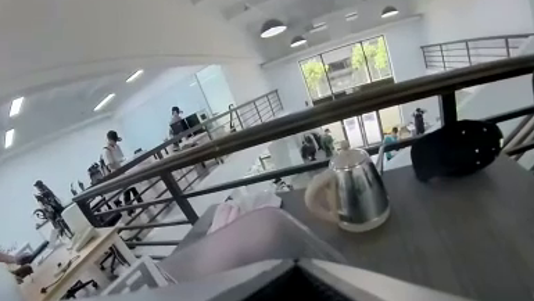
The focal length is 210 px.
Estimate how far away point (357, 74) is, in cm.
647.6
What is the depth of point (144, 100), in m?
5.162
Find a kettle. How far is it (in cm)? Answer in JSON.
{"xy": [361, 192], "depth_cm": 48.8}
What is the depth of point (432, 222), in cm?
44.0
